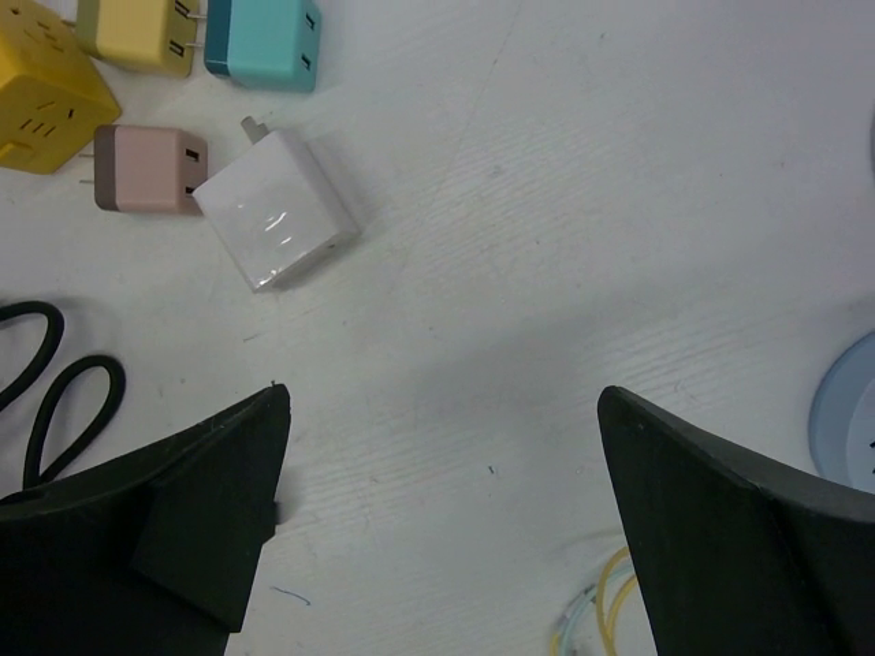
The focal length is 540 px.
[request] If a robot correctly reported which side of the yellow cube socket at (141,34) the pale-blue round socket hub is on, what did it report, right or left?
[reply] Right
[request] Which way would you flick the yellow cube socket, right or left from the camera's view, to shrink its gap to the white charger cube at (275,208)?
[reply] Right
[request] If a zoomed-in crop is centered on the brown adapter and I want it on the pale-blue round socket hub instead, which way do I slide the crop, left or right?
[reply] Right
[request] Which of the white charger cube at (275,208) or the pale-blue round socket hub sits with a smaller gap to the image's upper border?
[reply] The white charger cube
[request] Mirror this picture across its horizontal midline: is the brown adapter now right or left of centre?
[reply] Left
